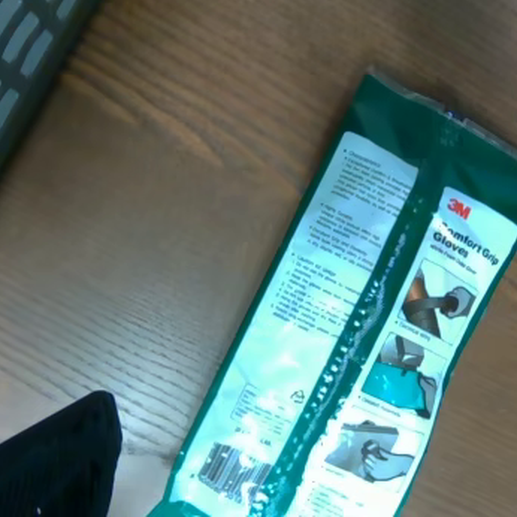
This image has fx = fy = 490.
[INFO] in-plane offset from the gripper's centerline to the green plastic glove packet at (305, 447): 10 mm to the left / 155 mm down
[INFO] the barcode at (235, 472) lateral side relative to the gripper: left
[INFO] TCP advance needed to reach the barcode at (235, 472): 124 mm
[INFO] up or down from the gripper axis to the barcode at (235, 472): down
